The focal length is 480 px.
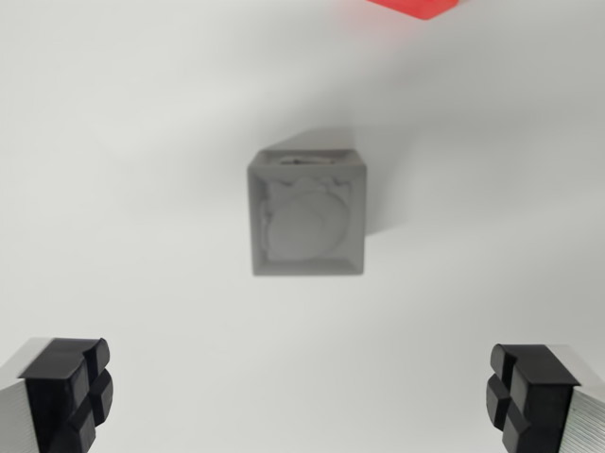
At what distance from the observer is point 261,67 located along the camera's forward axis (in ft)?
0.827

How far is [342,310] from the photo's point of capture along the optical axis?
0.294m

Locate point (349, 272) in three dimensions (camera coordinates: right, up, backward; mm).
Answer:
(19, -21, -228)

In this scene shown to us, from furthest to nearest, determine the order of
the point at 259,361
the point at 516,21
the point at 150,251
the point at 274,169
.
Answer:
the point at 259,361
the point at 150,251
the point at 516,21
the point at 274,169

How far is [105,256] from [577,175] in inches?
10.78

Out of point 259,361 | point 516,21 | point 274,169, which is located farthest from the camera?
point 259,361

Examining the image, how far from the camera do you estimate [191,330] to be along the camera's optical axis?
29.9 cm

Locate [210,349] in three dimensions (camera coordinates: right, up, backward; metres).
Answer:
(-0.063, -0.077, -0.303)

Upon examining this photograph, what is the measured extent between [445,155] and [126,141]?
17.6cm

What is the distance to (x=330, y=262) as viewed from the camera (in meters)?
0.228

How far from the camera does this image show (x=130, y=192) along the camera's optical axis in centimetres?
27.3

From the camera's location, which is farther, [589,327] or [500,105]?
[589,327]

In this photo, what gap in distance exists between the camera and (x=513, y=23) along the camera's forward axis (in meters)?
0.245

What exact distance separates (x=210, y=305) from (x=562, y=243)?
0.695 ft

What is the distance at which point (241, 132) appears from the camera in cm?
26.2

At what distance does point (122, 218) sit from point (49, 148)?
0.053 meters

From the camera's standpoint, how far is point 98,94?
25.7 centimetres

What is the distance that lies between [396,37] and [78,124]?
0.576 ft

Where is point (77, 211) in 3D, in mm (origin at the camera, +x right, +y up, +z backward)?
(-134, 9, -277)

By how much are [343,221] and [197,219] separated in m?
0.098

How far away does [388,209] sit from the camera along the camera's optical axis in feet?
0.900

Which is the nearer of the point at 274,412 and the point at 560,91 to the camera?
the point at 560,91
